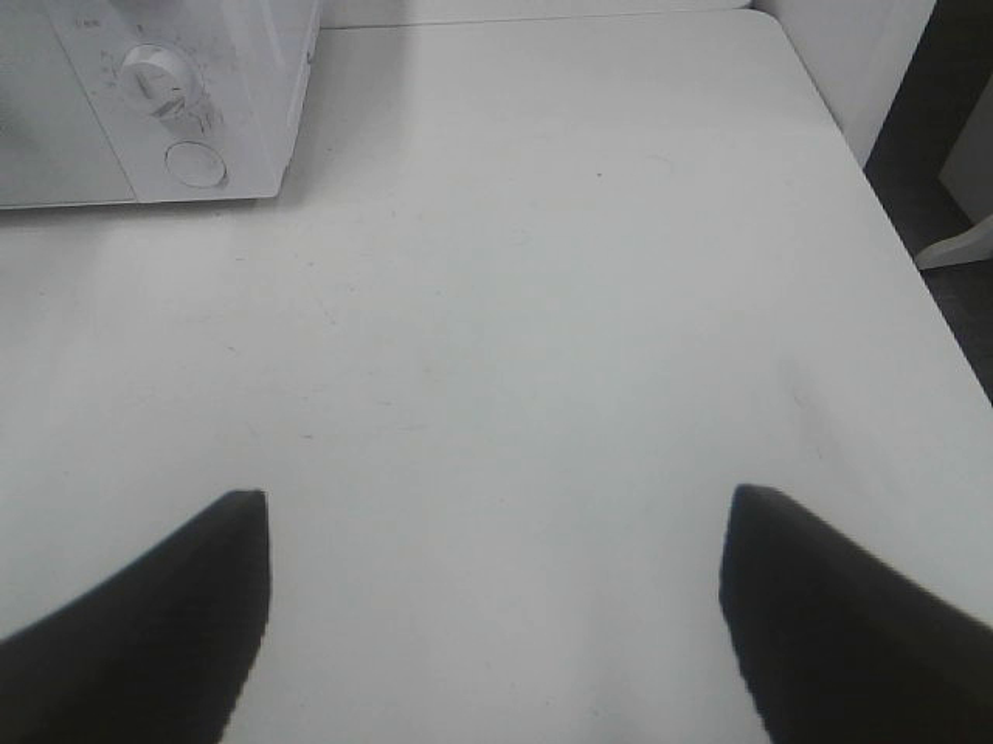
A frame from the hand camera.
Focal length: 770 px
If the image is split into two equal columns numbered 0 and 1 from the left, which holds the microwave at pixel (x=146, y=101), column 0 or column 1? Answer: column 0
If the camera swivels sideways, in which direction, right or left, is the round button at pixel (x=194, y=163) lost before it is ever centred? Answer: right
